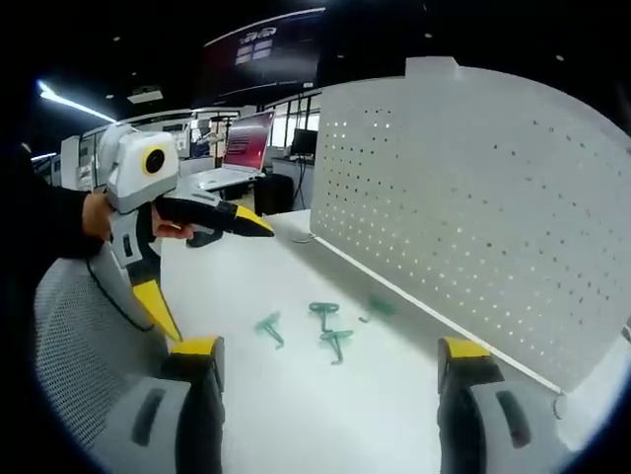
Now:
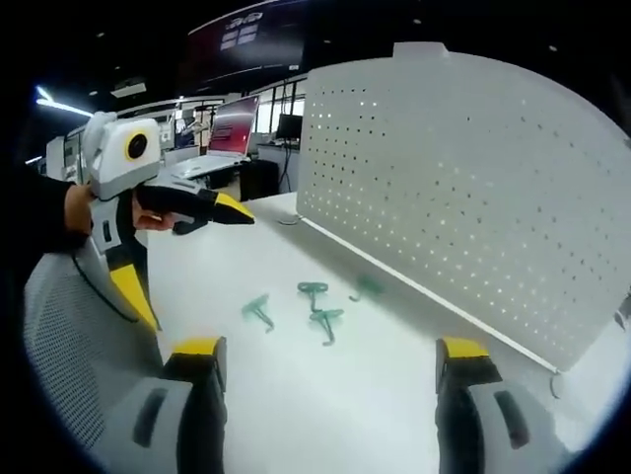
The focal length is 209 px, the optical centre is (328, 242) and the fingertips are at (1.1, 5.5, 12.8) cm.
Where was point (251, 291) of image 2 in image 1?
[264, 308]
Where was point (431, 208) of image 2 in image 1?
[442, 232]
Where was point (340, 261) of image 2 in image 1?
[352, 282]
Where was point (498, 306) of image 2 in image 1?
[505, 329]
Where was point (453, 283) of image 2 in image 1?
[462, 307]
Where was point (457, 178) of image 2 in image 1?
[468, 201]
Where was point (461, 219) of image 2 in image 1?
[472, 244]
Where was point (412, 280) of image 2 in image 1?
[423, 303]
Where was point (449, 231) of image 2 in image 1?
[459, 255]
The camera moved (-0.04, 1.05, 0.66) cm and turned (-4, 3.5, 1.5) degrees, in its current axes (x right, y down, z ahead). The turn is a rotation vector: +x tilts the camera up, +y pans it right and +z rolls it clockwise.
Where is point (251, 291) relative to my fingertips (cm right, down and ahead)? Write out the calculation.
Same point in image 1: (264, 308)
Lens distortion: small
Corrected for the turn = (264, 308) rotated by (4, -3.5, -1.5) degrees = (253, 295)
Disparity in y = 295 - 291 = 4 px, too small to triangulate
Estimated depth ≈ 29.0 cm
Right of the camera ≈ -11.4 cm
Down from the camera ≈ 7.4 cm
From the fingertips = (right, down, depth) - fingertips = (-11.4, 7.4, 29.0) - (1.1, 5.5, 12.8) = (-12.5, 1.9, 16.2) cm
Between the fingers? no
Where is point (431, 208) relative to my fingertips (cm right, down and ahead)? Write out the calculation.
Same point in image 1: (442, 232)
Lens distortion: too large to triangulate
Estimated depth ≈ 27.7 cm
Right of the camera ≈ 15.1 cm
Down from the camera ≈ -4.9 cm
From the fingertips = (right, down, depth) - fingertips = (15.1, -4.9, 27.7) - (1.1, 5.5, 12.8) = (14.0, -10.4, 14.9) cm
Between the fingers? no
